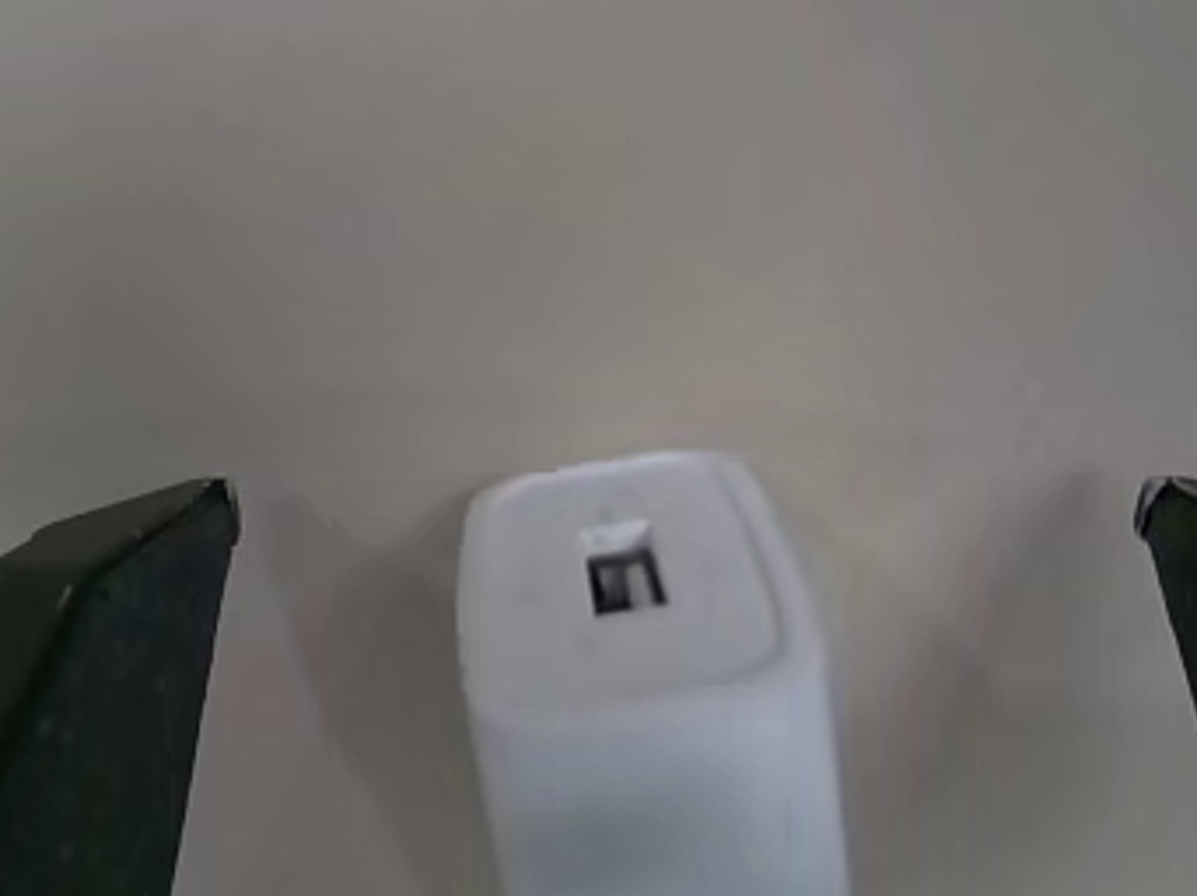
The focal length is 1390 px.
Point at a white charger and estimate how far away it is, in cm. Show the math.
Location: (645, 663)
Edges: (504, 874), (842, 839)
Apparent size = √((842 - 504)² + (874 - 839)²) = 340 px
Physical size ≈ 2.1 cm
Distance from the camera = focal length · physical size / apparent size = 1390 · 2.1 / 340 = 8.6 cm
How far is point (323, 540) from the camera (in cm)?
11.0
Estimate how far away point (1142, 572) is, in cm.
11.4
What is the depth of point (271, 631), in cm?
11.1
